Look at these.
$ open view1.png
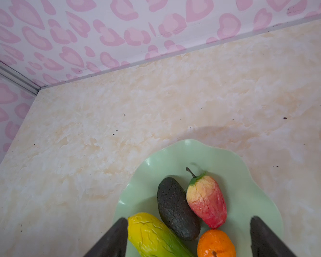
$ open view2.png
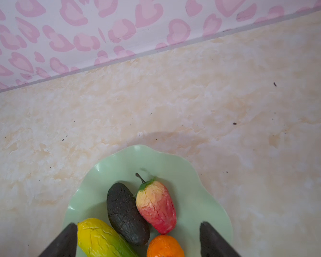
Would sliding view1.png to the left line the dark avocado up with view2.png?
yes
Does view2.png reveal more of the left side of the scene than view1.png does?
no
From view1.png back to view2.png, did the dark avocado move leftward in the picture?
yes
